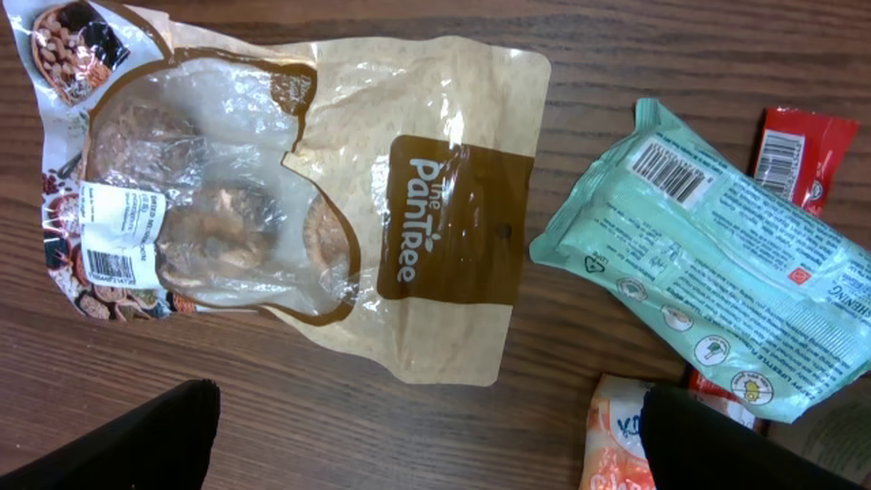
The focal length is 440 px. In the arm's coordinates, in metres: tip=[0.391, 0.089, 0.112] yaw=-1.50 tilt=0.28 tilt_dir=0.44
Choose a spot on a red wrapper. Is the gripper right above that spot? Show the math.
Red wrapper: at (806, 136)
Where the gripper would land: (456, 283)
Error right in the image ≈ 0.141 m
Error up in the image ≈ 0.063 m
Image right, in the arm's axes = (cos(yaw), sin(yaw)) = (cos(-1.50), sin(-1.50)) = (0.071, -0.997)
Image up, in the arm's axes = (-sin(yaw), cos(yaw)) = (0.997, 0.071)
Move = error right · image right + error up · image up = 0.141 · (0.071, -0.997) + 0.063 · (0.997, 0.071) = (0.073, -0.136) m
Target = tip + move = (0.391, 0.089) + (0.073, -0.136) = (0.464, -0.047) m
Length of the move = √(0.073² + (-0.136)²) = 0.154 m
Lined up (within 0.02 m)? 0.154 ≥ 0.02, so no
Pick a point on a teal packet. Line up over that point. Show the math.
Teal packet: at (732, 271)
Where the gripper would land: (456, 283)
Error right in the image ≈ 0.106 m
Error up in the image ≈ 0.012 m
Image right, in the arm's axes = (cos(yaw), sin(yaw)) = (cos(-1.50), sin(-1.50)) = (0.071, -0.997)
Image up, in the arm's axes = (-sin(yaw), cos(yaw)) = (0.997, 0.071)
Move = error right · image right + error up · image up = 0.106 · (0.071, -0.997) + 0.012 · (0.997, 0.071) = (0.019, -0.105) m
Target = tip + move = (0.391, 0.089) + (0.019, -0.105) = (0.410, -0.016) m
Length of the move = √(0.019² + (-0.105)²) = 0.107 m
Lined up before the move (within 0.02 m)? 0.107 ≥ 0.02, so no
